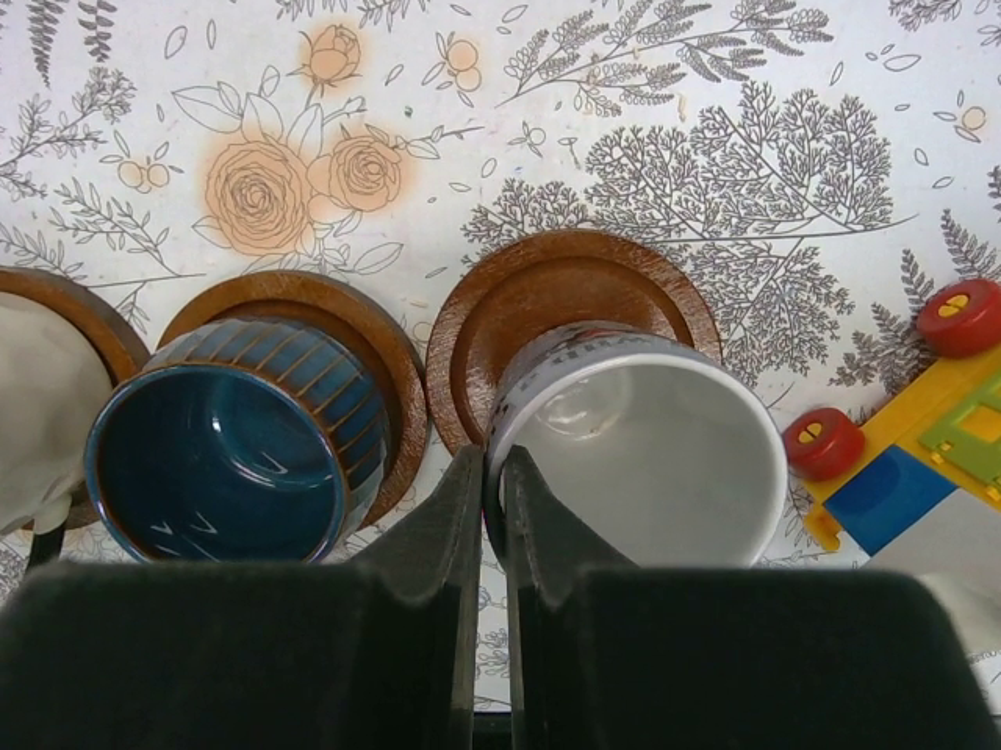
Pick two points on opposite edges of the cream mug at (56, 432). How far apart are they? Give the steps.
Real size ≈ 8.2 cm
Opposite edges: (56, 314), (56, 527)
Apparent size = 527 - 314 = 213 px
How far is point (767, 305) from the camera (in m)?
0.227
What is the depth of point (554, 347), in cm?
15.5
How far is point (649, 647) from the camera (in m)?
0.031
